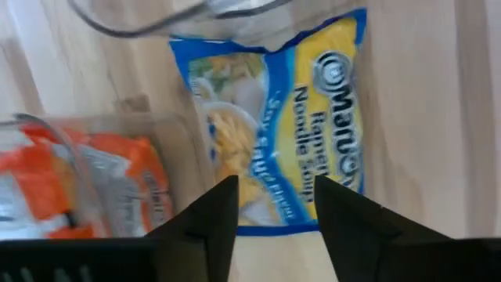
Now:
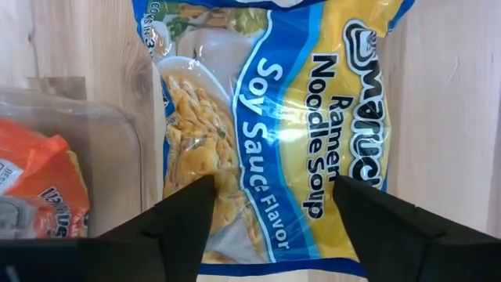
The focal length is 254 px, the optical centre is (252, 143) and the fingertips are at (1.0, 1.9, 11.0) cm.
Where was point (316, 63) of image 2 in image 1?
[296, 93]
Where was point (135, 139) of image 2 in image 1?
[188, 132]
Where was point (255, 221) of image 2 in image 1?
[269, 199]
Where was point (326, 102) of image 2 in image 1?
[307, 119]
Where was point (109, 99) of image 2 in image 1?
[166, 108]
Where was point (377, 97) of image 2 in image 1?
[346, 110]
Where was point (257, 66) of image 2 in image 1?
[268, 102]
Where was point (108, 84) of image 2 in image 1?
[163, 97]
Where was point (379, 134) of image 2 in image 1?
[353, 136]
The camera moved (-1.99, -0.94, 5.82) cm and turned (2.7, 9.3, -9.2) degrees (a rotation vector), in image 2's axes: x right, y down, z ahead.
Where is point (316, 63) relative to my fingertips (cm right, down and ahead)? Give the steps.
In image 1: (296, 93)
Lens distortion: small
Corrected for the turn = (296, 93) rotated by (-2.7, -9.3, 9.2) degrees = (261, 110)
Parallax in x = 261 - 316 = -55 px
Pixels from centre = 261 - 252 = 9 px
Depth = (focal length * move right - pixels from centre * move ahead) / parallax = (254 * (-1.99) - 9 * 5.82) / (-55) = (-505.46 - 52.38) / (-55) = -557.84 / (-55) = 10.1 cm
Right of the camera = (x - centre x) * depth / focal length = (316 - 252) * 10.1 / 254 = 2.5 cm
Down from the camera = (y - centre y) * depth / focal length = (63 - 143) * 10.1 / 254 = -3.2 cm
From the fingertips = (right, down, depth) - fingertips = (2.5, -3.2, 10.1) - (1.0, 1.9, 11.0) = (1.5, -5.1, -0.9) cm
Between the fingers? no
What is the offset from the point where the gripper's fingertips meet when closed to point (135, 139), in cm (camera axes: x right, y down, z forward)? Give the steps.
In image 1: (188, 132)
Lens distortion: small, but the parallax is too slight for a reliable depth
Estimated depth: about 16.0 cm
Right of the camera = (x - centre x) * depth / focal length = (135 - 252) * 16.0 / 254 = -7.4 cm
Down from the camera = (y - centre y) * depth / focal length = (139 - 143) * 16.0 / 254 = -0.3 cm
From the fingertips = (right, down, depth) - fingertips = (-7.4, -0.3, 16.0) - (1.0, 1.9, 11.0) = (-8.4, -2.2, 5.0) cm
Between the fingers? no
